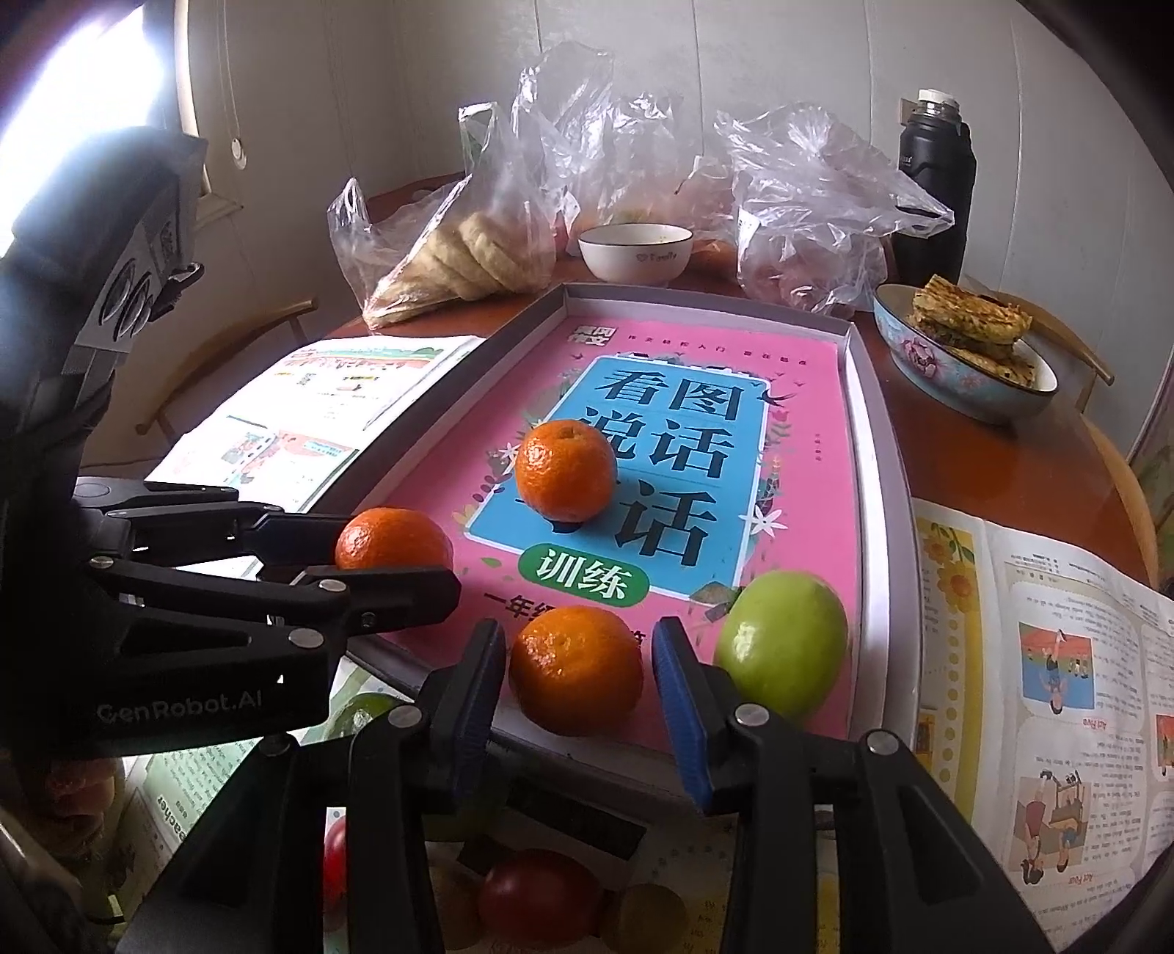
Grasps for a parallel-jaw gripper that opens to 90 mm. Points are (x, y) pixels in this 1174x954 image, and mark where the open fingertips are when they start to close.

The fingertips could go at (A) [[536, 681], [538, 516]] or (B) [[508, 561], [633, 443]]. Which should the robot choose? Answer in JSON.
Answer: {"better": "B", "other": "finger_hits_object"}

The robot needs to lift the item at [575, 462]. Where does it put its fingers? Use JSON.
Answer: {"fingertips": [[495, 505], [641, 481]]}

